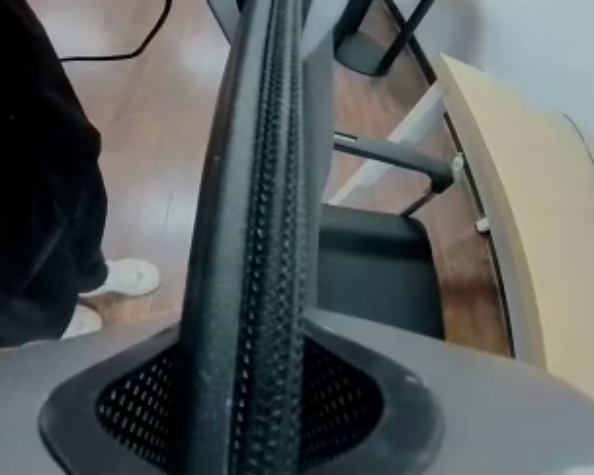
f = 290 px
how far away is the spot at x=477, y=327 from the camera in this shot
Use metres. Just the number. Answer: 1.41
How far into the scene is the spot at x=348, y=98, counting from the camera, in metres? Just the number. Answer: 1.63
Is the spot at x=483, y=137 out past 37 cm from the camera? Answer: Yes.
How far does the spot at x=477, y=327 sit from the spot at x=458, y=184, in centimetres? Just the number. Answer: 81
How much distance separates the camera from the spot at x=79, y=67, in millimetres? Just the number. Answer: 1044
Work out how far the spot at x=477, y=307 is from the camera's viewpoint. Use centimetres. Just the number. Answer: 145
